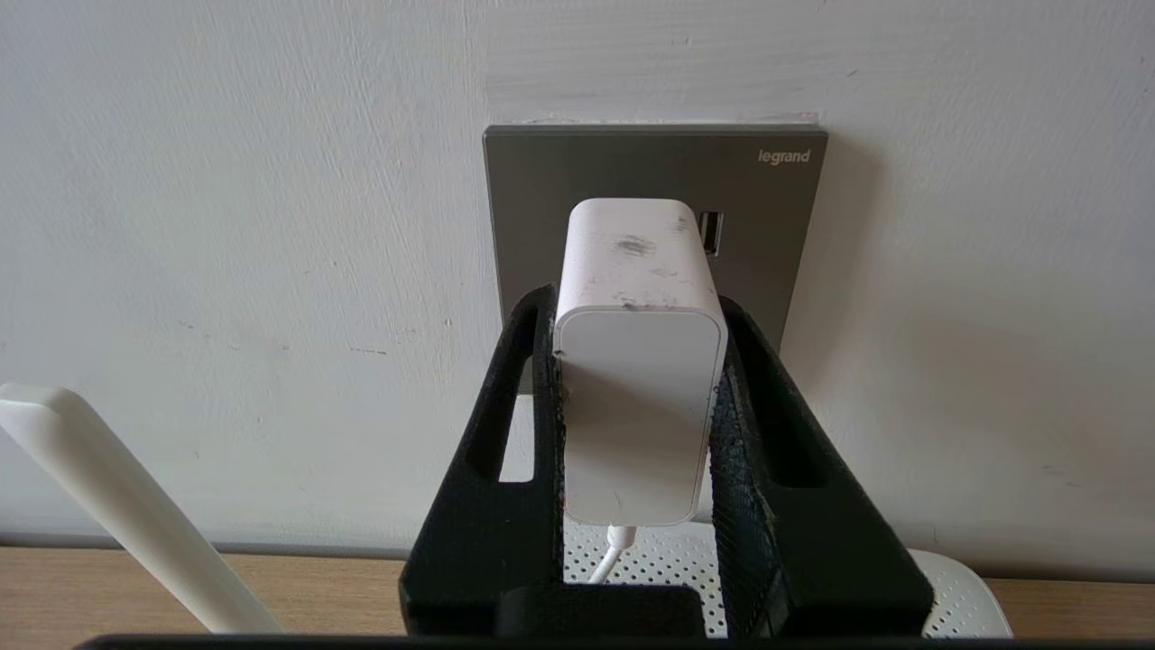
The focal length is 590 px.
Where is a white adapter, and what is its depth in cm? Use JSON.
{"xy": [641, 361], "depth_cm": 10.3}
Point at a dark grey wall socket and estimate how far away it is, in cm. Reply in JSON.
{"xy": [631, 163], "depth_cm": 14.3}
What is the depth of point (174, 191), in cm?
16.4
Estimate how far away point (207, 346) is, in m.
0.197
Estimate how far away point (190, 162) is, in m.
0.159
